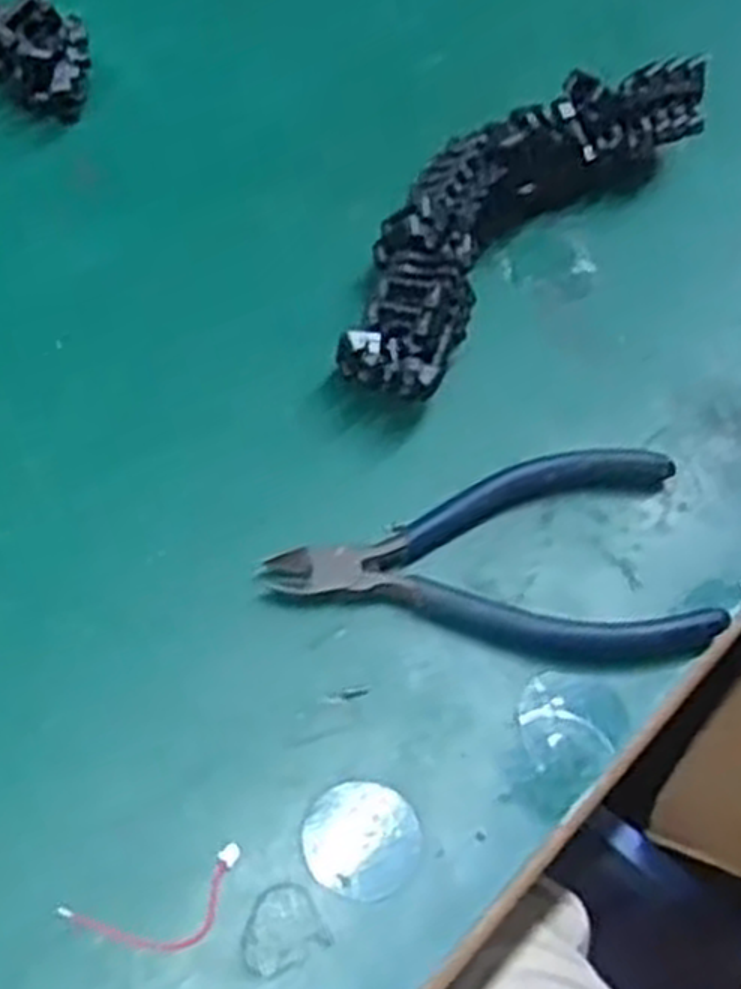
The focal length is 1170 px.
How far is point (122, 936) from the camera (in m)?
0.272
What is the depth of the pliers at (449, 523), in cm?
32.0
